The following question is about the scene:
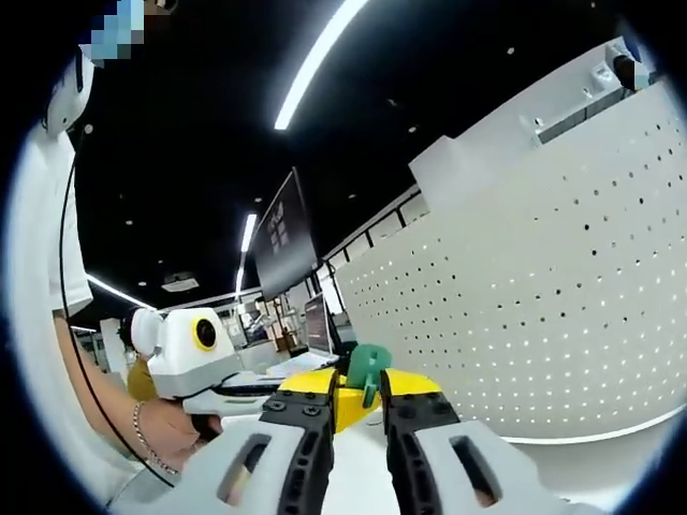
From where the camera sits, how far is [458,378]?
0.935 ft

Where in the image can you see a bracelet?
[141,438]

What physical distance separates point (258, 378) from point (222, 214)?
11.111 ft

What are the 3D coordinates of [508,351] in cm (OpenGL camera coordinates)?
(18.6, -10.8, -21.8)

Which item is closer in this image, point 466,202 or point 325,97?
point 466,202

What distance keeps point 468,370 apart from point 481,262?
15.8 centimetres

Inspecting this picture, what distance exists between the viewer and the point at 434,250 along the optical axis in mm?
293

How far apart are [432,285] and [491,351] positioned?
12.5 cm

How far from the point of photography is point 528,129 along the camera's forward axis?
4.259ft

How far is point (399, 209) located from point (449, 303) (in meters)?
3.971

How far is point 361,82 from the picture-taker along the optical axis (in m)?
1.688

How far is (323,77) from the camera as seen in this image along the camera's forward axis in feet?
5.113

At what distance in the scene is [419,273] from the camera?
1.053 feet

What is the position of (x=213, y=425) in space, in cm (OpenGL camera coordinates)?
(-9.6, -10.8, -10.0)

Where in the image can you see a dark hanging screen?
[284,236]

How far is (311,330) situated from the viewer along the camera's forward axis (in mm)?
972

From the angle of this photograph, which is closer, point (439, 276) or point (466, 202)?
point (466, 202)

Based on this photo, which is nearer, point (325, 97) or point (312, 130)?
point (325, 97)

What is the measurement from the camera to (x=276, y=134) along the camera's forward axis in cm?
197.0
